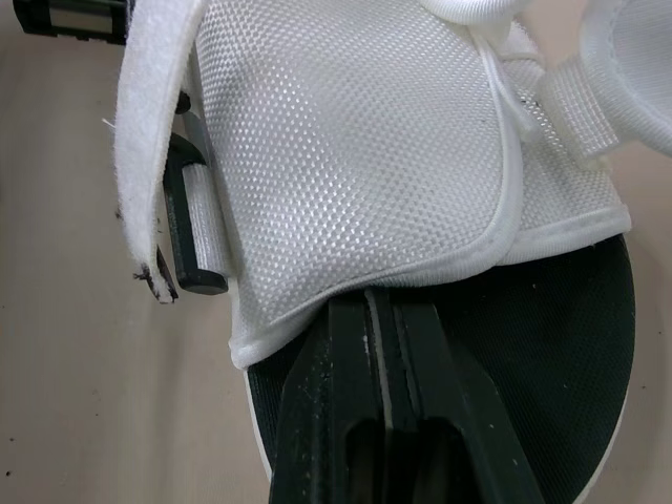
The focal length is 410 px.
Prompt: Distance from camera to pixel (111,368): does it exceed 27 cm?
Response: No.

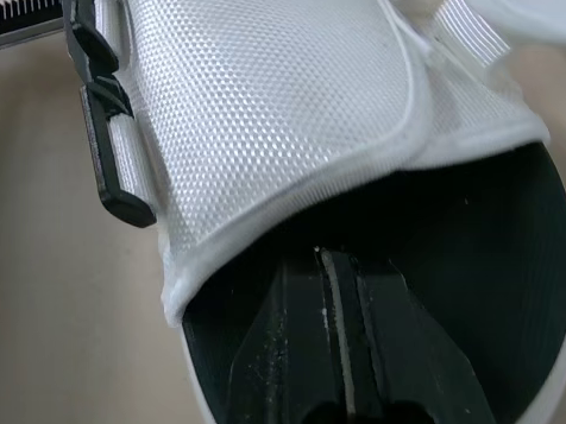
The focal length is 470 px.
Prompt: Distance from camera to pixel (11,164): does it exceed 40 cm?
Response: No.

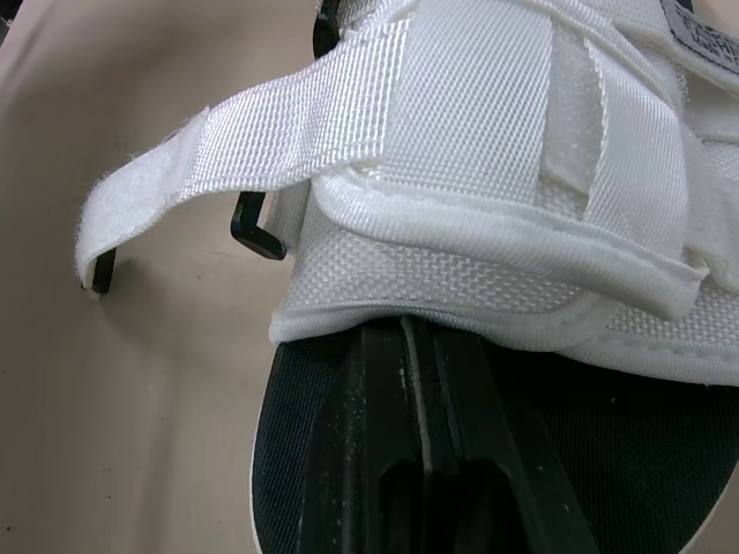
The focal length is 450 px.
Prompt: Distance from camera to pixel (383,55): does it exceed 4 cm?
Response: Yes.

